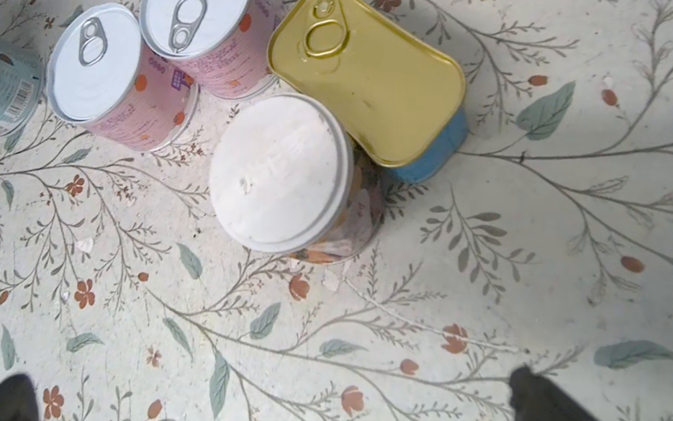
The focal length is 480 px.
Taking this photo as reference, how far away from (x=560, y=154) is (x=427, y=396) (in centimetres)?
12.3

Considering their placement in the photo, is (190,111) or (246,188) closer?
(246,188)

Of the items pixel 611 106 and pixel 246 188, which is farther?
pixel 611 106

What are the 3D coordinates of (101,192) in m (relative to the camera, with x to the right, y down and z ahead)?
(-0.167, -0.012, 0.328)

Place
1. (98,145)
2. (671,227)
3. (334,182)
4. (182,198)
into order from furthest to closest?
1. (98,145)
2. (182,198)
3. (671,227)
4. (334,182)

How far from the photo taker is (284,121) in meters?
0.21

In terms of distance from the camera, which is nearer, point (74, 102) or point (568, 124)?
point (568, 124)

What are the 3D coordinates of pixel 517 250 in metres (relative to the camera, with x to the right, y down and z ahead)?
(0.082, 0.015, 0.244)

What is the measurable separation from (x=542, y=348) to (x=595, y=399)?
24 millimetres

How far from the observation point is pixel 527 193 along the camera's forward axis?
0.806 feet

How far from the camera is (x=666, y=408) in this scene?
221 mm

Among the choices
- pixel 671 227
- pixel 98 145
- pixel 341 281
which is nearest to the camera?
pixel 671 227

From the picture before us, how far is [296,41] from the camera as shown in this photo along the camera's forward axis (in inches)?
9.55

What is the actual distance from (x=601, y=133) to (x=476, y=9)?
8.7 centimetres

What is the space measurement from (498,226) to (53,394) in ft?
0.94

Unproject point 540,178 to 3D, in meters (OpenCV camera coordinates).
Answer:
(0.095, -0.016, 0.245)

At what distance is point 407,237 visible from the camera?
10.23 inches

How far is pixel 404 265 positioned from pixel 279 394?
0.297 ft

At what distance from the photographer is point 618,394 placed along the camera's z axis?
22.6cm

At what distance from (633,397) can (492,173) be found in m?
0.10

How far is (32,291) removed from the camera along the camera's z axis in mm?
333

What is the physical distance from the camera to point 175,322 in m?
0.29

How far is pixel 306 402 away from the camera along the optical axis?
0.26m
